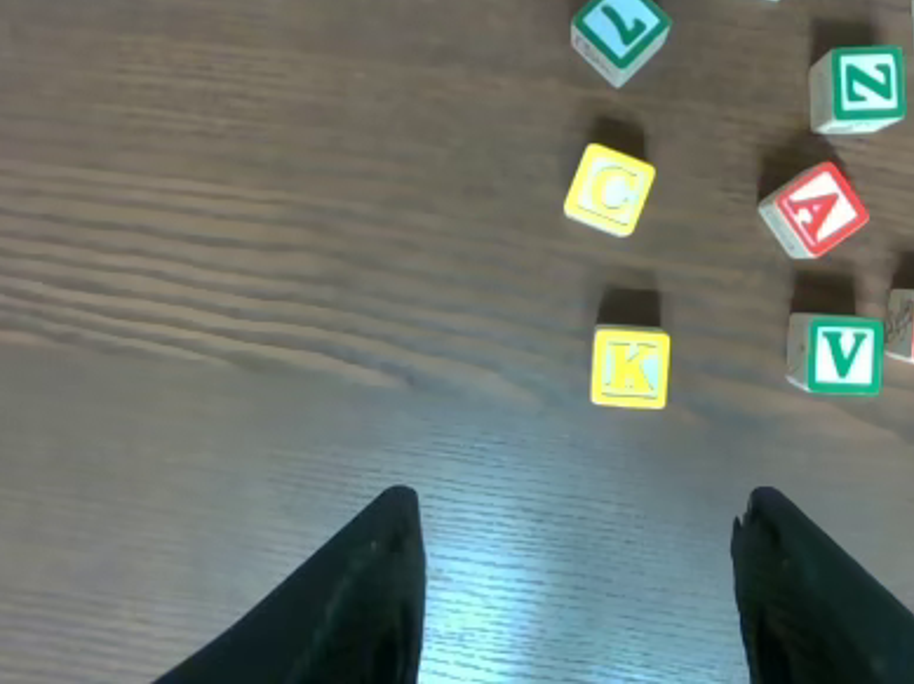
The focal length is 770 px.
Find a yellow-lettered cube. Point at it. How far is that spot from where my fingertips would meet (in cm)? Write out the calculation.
Where the fingertips would meet: at (565, 532), depth ≈ 9.5 cm
Yellow-lettered cube: at (612, 179), depth ≈ 30.7 cm
Ahead = object depth - fingertip depth = 30.7 - 9.5 = 21.2 cm
Right of the fingertips ≈ 1.6 cm
Down from the fingertips ≈ -6.7 cm
Distance = √(ahead² + right² + down²) = √(21.2² + 1.6² + (-6.7)²) = 22.3 cm
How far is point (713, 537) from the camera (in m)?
0.335
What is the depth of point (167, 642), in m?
0.334
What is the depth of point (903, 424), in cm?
33.6
